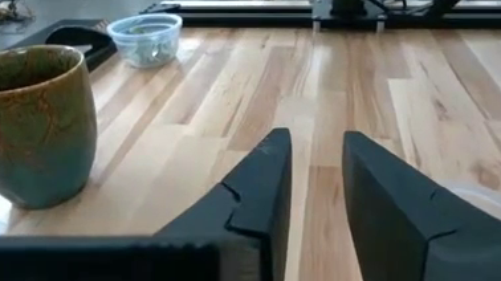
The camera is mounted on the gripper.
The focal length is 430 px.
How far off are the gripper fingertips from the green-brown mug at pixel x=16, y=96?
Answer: 260 mm
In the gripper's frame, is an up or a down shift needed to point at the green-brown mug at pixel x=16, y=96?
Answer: down
